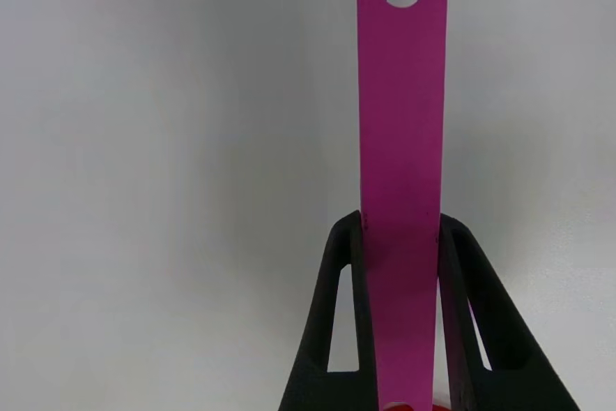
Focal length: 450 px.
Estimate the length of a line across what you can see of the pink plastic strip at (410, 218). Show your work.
Physical size ≈ 2.0 cm
Edges: (363, 218), (439, 218)
Size in pixels = 439 - 363 = 76 px
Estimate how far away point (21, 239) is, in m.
0.17
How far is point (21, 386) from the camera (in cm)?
19.1
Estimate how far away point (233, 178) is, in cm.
16.1
